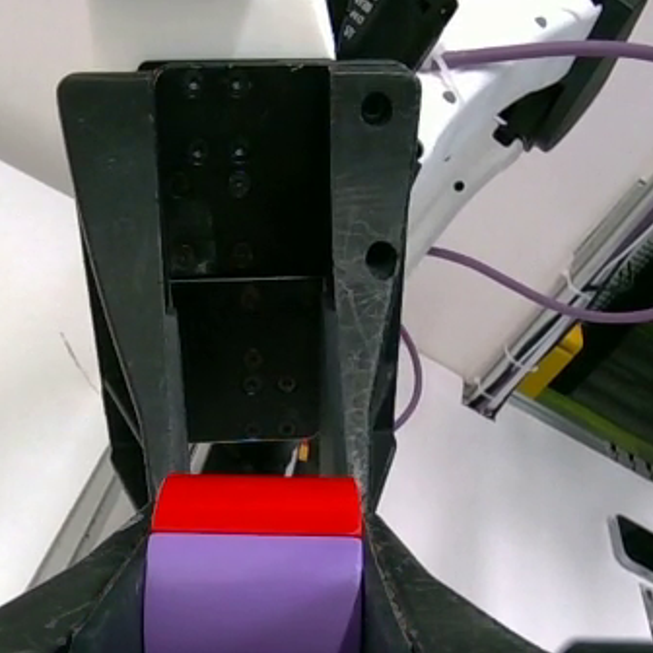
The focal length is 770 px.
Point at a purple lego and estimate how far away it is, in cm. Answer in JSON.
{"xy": [253, 617], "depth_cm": 11.2}
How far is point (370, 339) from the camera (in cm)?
17.2
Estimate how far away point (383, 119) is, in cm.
17.2
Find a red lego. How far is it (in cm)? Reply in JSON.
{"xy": [253, 506], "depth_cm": 11.9}
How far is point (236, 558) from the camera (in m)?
0.113
